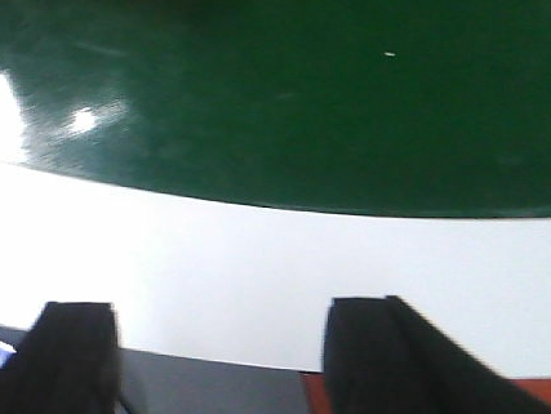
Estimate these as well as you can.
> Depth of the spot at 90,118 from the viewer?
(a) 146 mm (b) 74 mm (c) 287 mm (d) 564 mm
(c) 287 mm
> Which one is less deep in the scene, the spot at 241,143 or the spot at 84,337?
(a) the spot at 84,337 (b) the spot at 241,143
(a) the spot at 84,337
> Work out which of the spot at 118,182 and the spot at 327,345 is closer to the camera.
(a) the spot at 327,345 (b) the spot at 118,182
(a) the spot at 327,345
